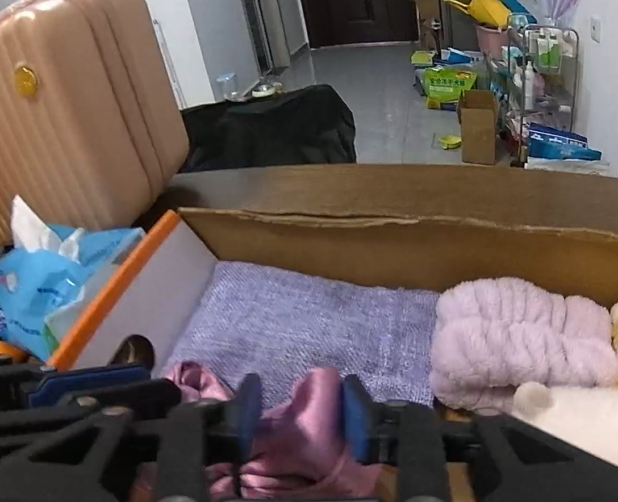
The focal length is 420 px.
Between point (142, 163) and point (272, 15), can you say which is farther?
point (272, 15)

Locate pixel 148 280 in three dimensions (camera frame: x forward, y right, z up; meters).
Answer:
(0.221, -0.088, -0.015)

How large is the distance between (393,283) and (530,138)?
1539mm

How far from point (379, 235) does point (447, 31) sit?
2770 mm

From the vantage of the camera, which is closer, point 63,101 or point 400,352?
point 400,352

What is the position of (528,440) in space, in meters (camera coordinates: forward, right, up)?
(0.074, 0.047, -0.039)

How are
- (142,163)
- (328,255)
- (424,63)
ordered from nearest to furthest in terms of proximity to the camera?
(328,255) → (142,163) → (424,63)

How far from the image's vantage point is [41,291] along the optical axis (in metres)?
0.238

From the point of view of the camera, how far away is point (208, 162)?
3.407 feet

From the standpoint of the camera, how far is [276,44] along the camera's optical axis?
3.468m

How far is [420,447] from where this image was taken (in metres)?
0.073

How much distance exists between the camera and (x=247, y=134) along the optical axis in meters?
0.997

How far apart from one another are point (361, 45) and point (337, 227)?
14.451 feet

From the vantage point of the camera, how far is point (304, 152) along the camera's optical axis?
3.264 feet

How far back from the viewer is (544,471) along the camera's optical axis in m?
0.058

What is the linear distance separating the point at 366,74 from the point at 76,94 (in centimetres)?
322.6

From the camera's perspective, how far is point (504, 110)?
1.806m

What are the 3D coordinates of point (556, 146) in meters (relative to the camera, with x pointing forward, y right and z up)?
(1.344, 0.917, 0.405)

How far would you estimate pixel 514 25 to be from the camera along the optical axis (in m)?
1.576

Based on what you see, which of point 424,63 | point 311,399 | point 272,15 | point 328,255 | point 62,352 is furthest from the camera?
point 272,15

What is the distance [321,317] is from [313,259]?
0.135ft

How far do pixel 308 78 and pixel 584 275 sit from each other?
3.470 metres

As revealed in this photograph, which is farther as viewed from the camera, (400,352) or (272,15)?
(272,15)
